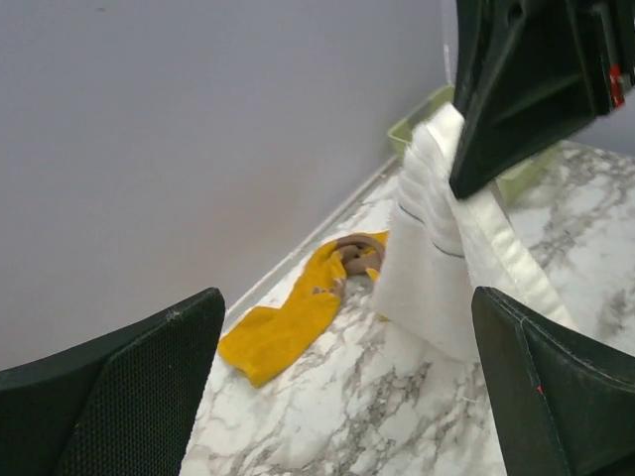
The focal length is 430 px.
<question>How far must the jaws travel forward to reach the level of the cream-white towel @ 491,258? Use a full sentence.</question>
<answer>Depth-wise, along the approach, the cream-white towel @ 491,258 lies in front of the fingers by 4.5 centimeters.</answer>
<question>Sideways, where's the cream-white towel @ 491,258 compared to the fingertips? Use a full sentence.</question>
<answer>The lateral move that lines the hand up with the cream-white towel @ 491,258 is 6.7 centimeters right.</answer>
